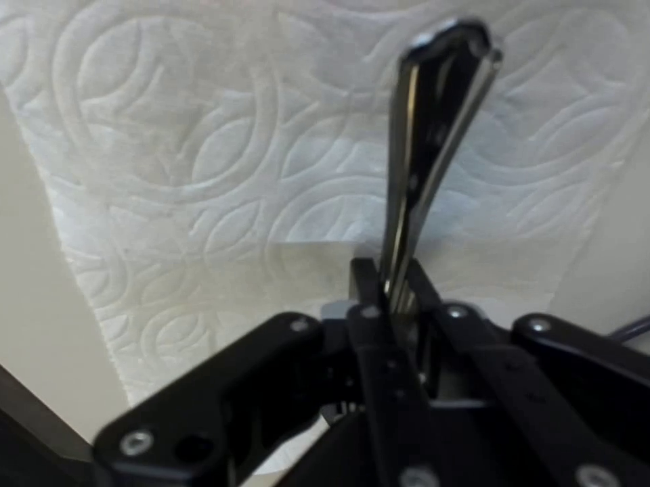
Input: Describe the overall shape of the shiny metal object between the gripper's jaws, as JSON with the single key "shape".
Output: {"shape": "long and narrow"}
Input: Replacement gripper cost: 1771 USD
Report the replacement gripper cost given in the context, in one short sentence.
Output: The replacement gripper cost is 1771 USD.
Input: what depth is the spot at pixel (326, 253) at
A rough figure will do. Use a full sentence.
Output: The spot at pixel (326, 253) sits 0.17 m from the camera.
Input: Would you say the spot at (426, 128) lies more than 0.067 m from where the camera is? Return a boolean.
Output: True
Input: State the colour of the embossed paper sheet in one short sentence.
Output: The embossed paper sheet is white.
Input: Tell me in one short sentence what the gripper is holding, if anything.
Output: The gripper is holding a shiny metal utensil by its jaws, with the handle pointing away.
